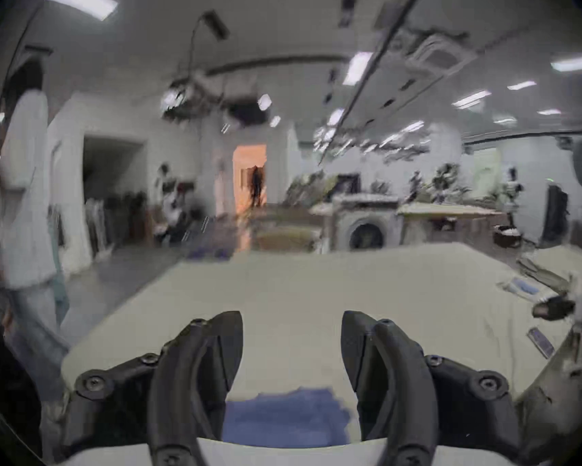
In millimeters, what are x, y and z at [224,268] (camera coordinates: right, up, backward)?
(-370, -198, -1024)

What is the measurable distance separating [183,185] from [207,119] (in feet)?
8.355

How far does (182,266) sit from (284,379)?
2.967 ft

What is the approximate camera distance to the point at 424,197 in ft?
19.225

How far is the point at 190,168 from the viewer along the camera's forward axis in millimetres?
5688

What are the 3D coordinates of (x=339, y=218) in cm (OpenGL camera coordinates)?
(43.4, 13.4, -171.0)

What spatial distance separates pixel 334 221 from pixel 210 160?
5605 millimetres

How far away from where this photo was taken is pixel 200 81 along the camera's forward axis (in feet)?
10.005

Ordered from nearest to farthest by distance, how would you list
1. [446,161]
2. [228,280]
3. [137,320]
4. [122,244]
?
[137,320], [228,280], [122,244], [446,161]

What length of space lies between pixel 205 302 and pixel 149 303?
10.11 inches

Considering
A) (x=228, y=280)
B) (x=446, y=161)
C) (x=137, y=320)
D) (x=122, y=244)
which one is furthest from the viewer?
(x=446, y=161)

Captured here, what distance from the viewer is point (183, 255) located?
119.58 inches

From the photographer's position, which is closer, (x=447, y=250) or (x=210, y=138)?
(x=447, y=250)

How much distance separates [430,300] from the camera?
0.630m

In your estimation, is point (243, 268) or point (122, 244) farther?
point (122, 244)

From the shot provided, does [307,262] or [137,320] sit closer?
[137,320]

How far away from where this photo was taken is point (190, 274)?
0.931 m

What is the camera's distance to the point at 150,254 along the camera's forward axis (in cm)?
305.7

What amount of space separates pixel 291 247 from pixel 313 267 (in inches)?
34.71

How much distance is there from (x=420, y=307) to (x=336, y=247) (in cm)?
118.9

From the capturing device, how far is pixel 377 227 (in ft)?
5.616

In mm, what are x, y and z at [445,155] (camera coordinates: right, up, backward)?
(5488, 2683, -5109)

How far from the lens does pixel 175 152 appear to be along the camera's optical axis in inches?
193.33
